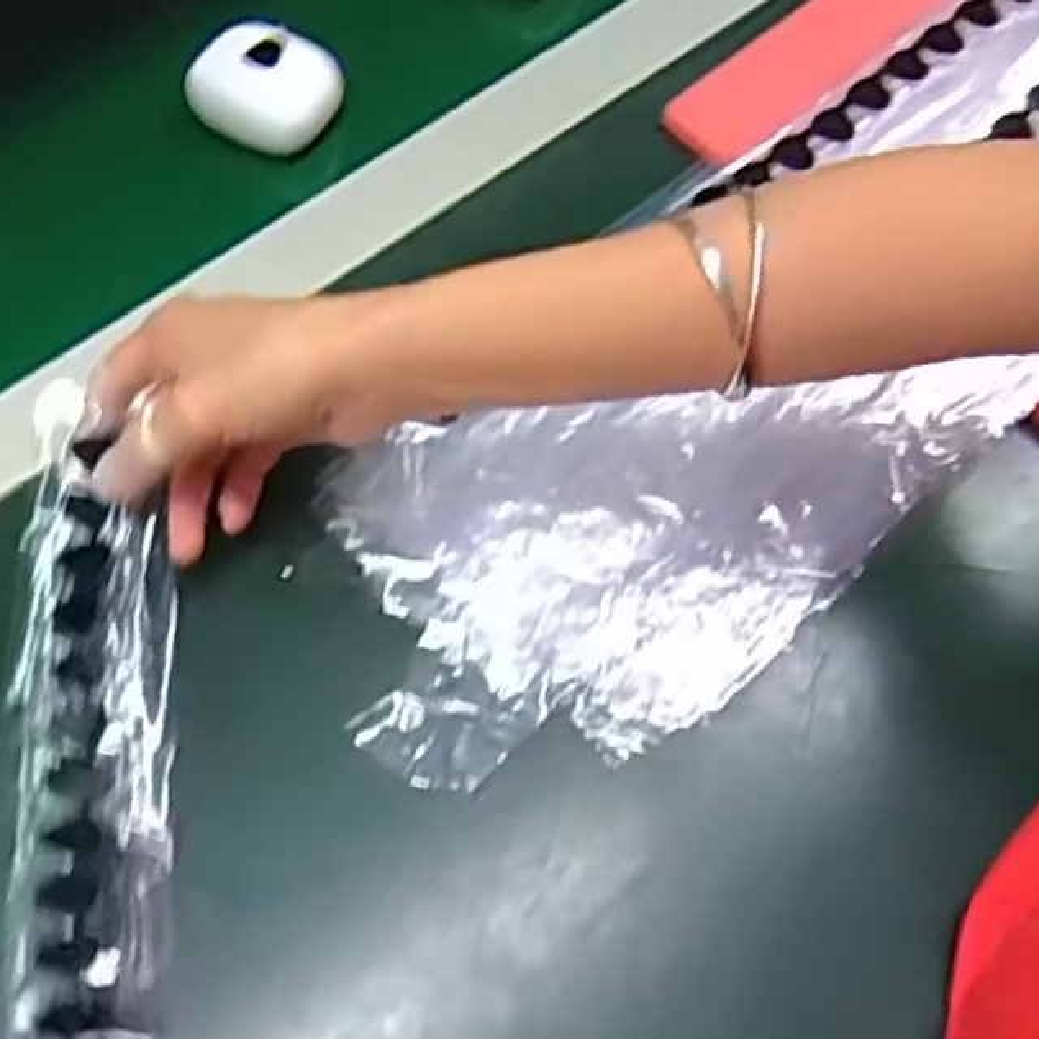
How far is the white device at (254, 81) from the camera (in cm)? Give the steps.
Opposite edges: (197, 53), (333, 121)
Physical size: about 6.3 cm
Apparent size = sqrt((333 - 197)^2 + (121 - 53)^2) = 152 px
Focal length: about 1170 px
Depth = focal length * physical size / apparent size = 1170 * 6.3 / 152 = 48.5 cm
